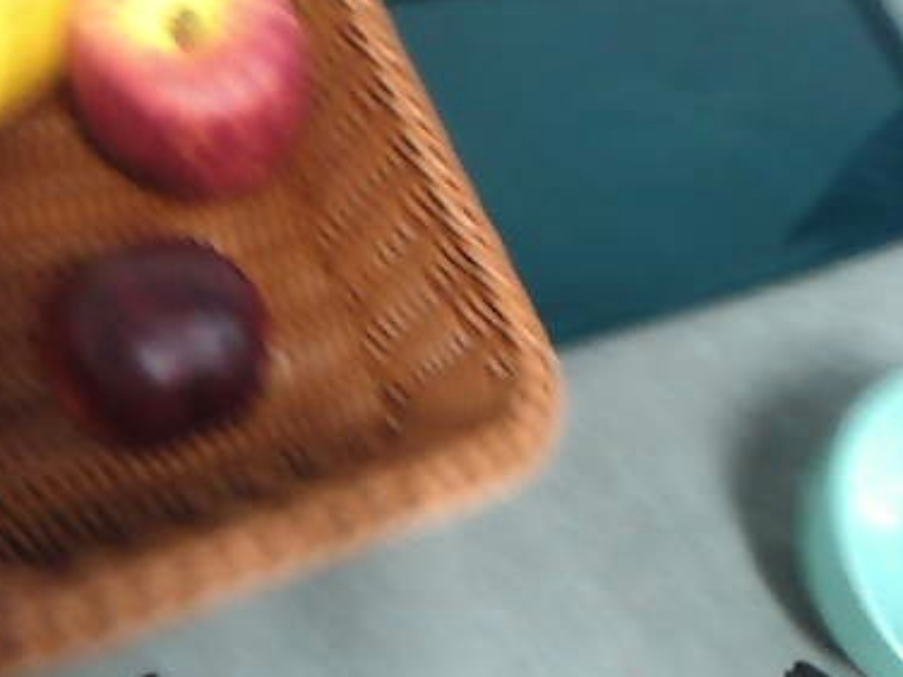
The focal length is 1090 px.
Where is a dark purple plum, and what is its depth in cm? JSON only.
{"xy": [162, 337], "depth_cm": 28.1}
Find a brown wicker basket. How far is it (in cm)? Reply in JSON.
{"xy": [438, 315], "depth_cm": 33.8}
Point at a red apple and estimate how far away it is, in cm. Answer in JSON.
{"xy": [186, 58], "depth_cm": 30.4}
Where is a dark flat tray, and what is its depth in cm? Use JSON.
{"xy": [680, 114], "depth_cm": 45.0}
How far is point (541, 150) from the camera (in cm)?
42.0
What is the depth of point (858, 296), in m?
0.449
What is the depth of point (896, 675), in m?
0.346
